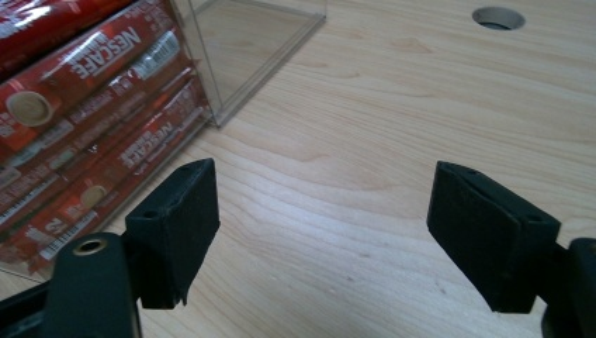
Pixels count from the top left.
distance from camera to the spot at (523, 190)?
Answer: Close to 19.1 cm.
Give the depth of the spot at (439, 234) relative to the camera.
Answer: The spot at (439, 234) sits about 9.3 cm away.
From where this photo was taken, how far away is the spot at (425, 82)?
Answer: Around 25.9 cm.
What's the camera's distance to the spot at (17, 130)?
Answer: Around 12.9 cm.
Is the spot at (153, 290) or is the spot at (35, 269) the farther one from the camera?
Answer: The spot at (35, 269) lies farther out.
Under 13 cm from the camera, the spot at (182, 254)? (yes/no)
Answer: yes
